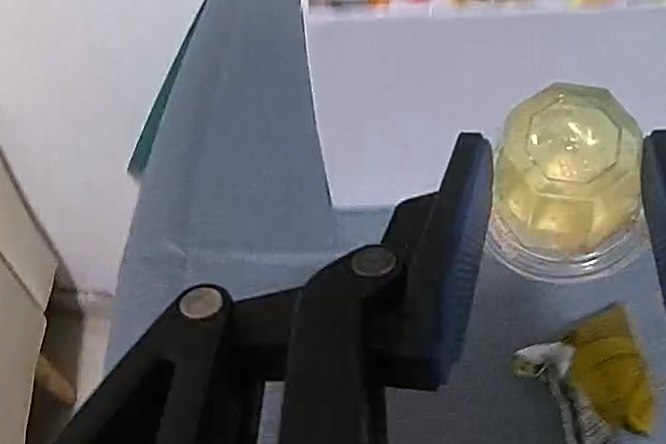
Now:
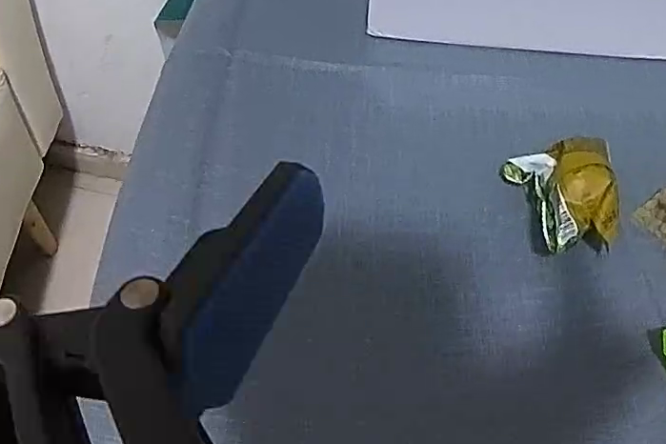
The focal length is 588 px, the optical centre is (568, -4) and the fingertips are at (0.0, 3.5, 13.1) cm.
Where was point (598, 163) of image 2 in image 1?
[622, 352]
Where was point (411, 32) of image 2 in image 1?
[379, 200]
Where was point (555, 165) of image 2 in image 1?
[572, 356]
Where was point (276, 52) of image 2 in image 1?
[234, 246]
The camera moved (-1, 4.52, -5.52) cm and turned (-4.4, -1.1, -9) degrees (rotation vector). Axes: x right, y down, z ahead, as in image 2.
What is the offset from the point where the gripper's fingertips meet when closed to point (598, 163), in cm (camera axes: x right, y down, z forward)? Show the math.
Same point in image 1: (622, 352)
Lens distortion: too large to triangulate
Depth ≈ 25.8 cm
Right of the camera ≈ 1.4 cm
Down from the camera ≈ 7.5 cm
Offset = (right, down, depth) - fingertips = (1.4, 7.5, 25.8) - (0.0, 3.5, 13.1) = (1.4, 4.0, 12.7) cm
Would the fingertips close on that exact spot? no
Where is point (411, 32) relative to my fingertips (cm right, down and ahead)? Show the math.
Same point in image 1: (379, 200)
Lens distortion: too large to triangulate
Depth ≈ 34.0 cm
Right of the camera ≈ -9.3 cm
Down from the camera ≈ 2.2 cm
Offset = (right, down, depth) - fingertips = (-9.3, 2.2, 34.0) - (0.0, 3.5, 13.1) = (-9.3, -1.3, 20.9) cm
Would the fingertips close on that exact spot? no
